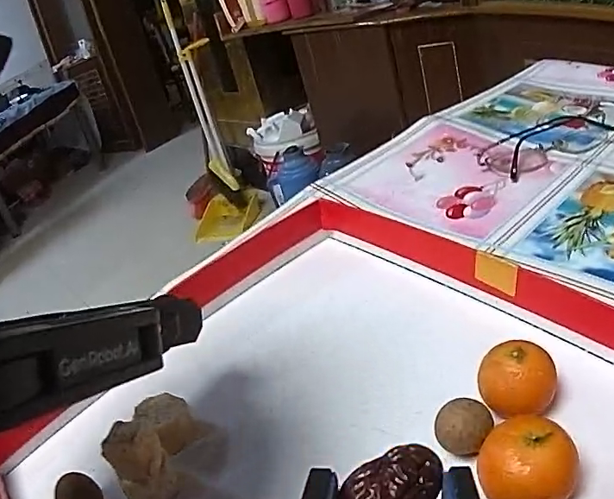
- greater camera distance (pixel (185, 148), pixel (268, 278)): Pixel (185, 148)
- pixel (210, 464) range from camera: 0.21m
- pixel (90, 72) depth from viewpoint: 3.49m
